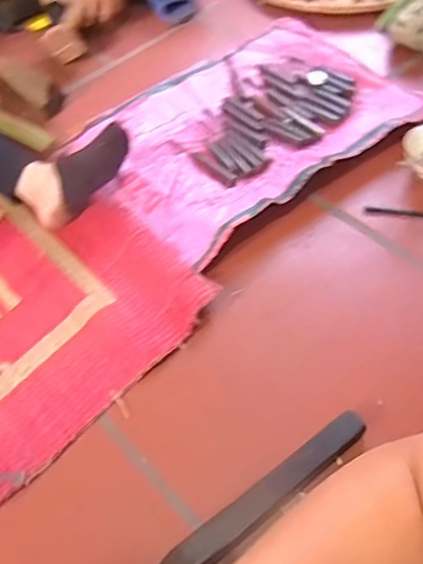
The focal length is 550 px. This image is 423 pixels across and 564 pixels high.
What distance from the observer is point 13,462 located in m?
0.739

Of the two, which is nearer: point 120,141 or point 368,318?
point 368,318

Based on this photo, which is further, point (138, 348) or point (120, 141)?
point (120, 141)

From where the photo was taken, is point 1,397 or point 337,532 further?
point 1,397

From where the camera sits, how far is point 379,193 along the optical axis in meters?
0.965

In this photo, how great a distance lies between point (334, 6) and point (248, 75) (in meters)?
0.315

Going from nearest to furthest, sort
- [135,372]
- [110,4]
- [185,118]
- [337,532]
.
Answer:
[337,532] < [135,372] < [185,118] < [110,4]

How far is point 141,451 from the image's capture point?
29.55 inches

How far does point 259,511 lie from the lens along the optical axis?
65.7 cm

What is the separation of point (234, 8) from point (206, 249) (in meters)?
0.770

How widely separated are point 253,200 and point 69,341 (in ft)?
1.257

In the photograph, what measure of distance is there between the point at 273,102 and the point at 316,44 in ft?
0.696

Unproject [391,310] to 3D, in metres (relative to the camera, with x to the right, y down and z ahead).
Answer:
(0.277, 0.044, 0.823)

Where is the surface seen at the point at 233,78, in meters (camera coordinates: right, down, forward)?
(0.050, -0.426, 1.172)

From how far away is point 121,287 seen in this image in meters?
0.882

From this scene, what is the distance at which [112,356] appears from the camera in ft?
2.700

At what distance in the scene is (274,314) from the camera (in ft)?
2.819

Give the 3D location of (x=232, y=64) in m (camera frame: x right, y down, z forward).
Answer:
(0.048, -0.464, 1.195)

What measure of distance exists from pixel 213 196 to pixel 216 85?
325 millimetres

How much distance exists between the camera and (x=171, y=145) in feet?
3.508

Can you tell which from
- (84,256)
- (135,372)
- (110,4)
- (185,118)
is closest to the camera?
(135,372)

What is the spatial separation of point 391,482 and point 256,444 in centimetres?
53.8

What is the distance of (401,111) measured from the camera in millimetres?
999
